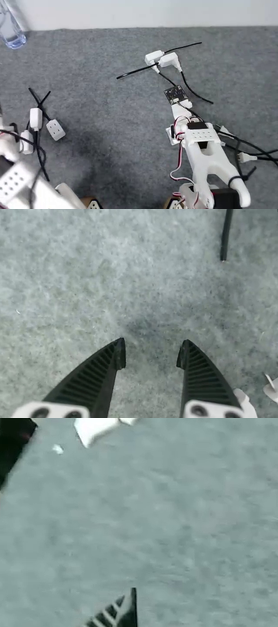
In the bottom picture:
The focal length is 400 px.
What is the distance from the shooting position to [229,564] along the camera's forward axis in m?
0.269

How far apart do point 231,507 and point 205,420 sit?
0.087 meters

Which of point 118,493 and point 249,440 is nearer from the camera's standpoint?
point 249,440

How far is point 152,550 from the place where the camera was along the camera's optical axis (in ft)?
1.004

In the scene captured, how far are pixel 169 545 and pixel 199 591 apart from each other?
4.5 cm

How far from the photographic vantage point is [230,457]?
304 mm

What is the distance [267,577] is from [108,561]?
0.128 meters

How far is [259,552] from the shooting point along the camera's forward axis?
0.262 m

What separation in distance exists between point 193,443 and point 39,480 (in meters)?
0.164

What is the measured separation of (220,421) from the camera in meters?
0.324

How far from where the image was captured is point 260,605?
0.248 metres

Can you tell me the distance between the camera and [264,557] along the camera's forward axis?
259 millimetres

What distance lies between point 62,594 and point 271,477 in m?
0.187

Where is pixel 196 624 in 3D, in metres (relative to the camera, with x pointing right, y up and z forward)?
(0.038, -0.067, 0.265)

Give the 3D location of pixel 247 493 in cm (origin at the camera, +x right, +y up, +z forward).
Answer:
(7.7, 2.1, 28.4)

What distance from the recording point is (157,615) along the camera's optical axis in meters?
0.282

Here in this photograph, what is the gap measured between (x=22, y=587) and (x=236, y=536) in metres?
0.192

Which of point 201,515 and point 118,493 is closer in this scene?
point 201,515

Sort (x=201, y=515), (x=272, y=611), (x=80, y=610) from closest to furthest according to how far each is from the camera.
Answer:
(x=272, y=611), (x=201, y=515), (x=80, y=610)

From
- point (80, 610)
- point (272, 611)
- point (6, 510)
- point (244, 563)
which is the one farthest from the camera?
point (6, 510)

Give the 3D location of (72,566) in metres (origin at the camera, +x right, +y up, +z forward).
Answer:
(-0.054, -0.036, 0.340)

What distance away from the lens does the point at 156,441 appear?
0.351 m

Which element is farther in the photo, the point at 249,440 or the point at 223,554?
the point at 249,440
